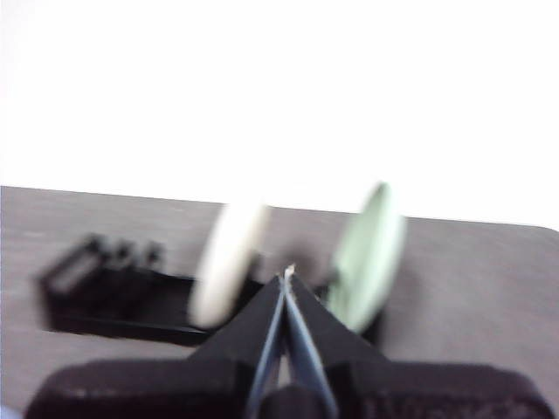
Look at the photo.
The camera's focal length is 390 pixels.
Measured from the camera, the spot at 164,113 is seven hundred eighty-seven millimetres away.
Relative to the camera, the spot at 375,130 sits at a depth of seven hundred forty-three millimetres.
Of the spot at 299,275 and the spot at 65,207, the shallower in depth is the spot at 299,275.
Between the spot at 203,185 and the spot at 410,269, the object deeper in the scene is the spot at 203,185.
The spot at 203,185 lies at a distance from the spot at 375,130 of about three hundred seventy-two millimetres.
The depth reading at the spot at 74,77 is seven hundred eighty-three millimetres.
